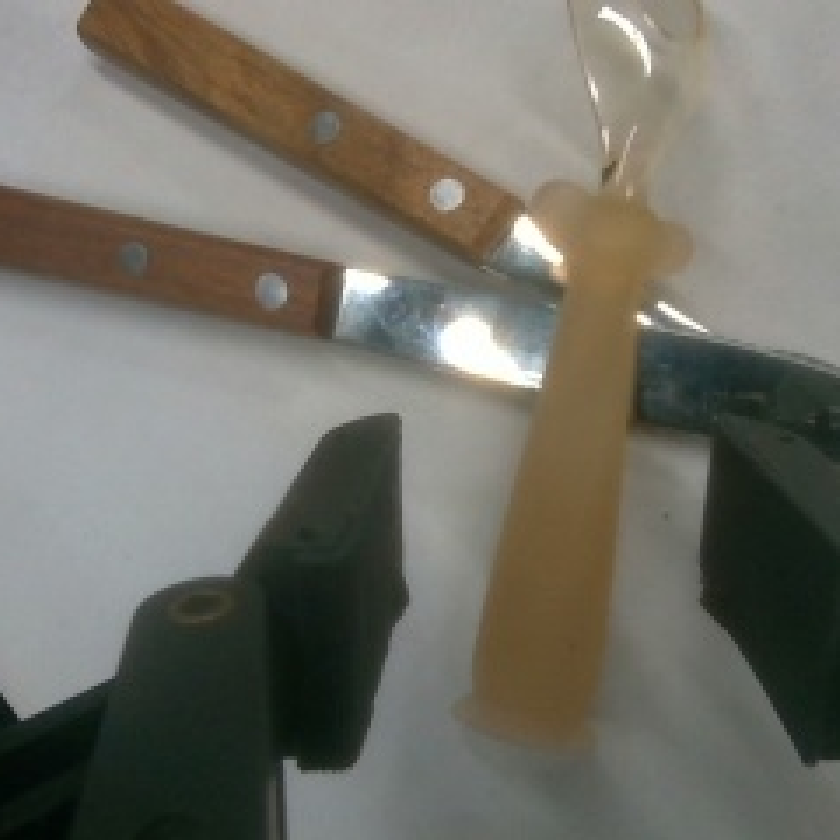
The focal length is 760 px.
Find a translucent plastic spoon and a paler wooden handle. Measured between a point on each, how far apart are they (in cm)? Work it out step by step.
Translucent plastic spoon: at (544, 614), depth ≈ 10.7 cm
Paler wooden handle: at (467, 215), depth ≈ 12.3 cm
Difference across the image ≈ 6.1 cm
Depth difference = 12.3 - 10.7 = 1.6 cm
Total distance = √(difference across the image² + depth difference²) = √(6.1² + 1.6²) = 6.3 cm
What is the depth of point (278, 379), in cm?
13.5
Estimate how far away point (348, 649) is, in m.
0.072
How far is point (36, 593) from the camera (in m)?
0.133
